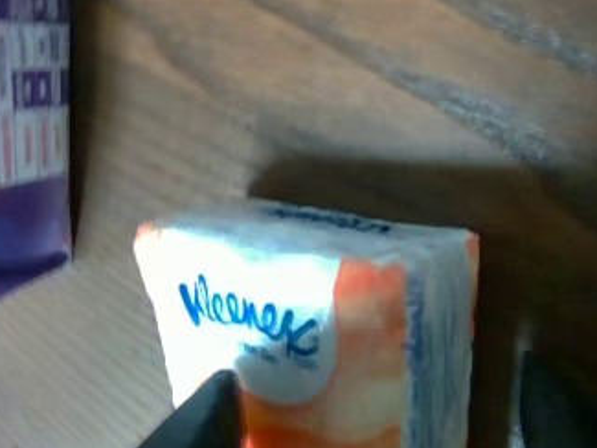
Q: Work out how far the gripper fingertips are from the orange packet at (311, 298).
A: 2.7 cm
